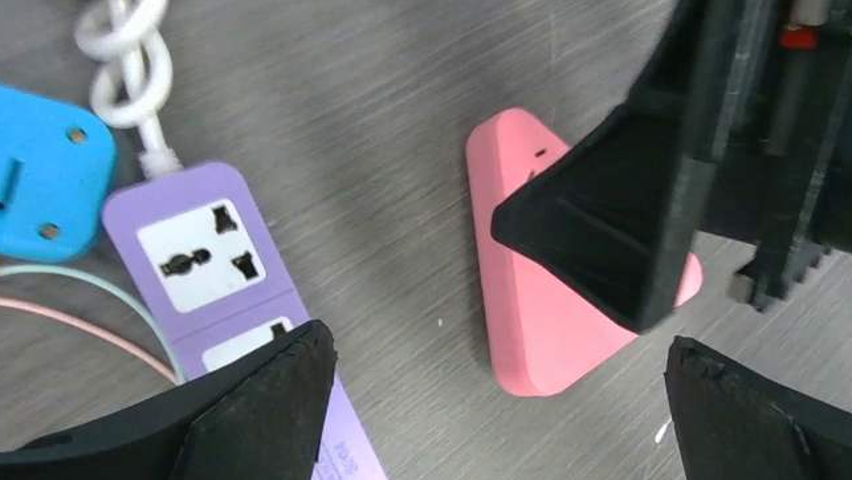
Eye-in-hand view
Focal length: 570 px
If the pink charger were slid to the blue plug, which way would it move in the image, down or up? Up
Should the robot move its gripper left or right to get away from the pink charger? Left
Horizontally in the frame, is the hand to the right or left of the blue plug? Right
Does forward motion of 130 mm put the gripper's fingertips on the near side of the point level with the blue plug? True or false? False
